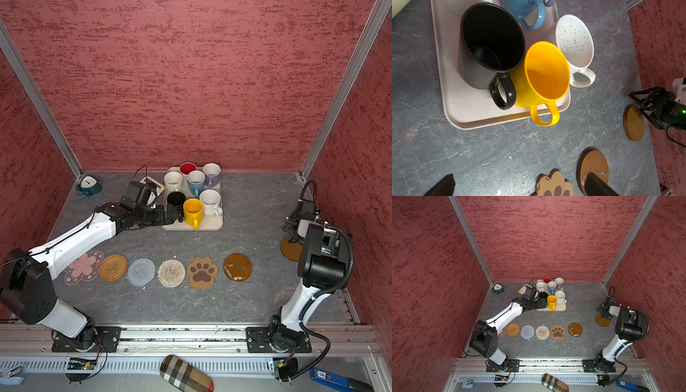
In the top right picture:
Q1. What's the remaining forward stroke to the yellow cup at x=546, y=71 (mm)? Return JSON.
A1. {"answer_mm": 178}

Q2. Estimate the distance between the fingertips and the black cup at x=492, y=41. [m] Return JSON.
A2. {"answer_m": 0.209}

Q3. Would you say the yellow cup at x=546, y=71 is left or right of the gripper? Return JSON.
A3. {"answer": "right"}

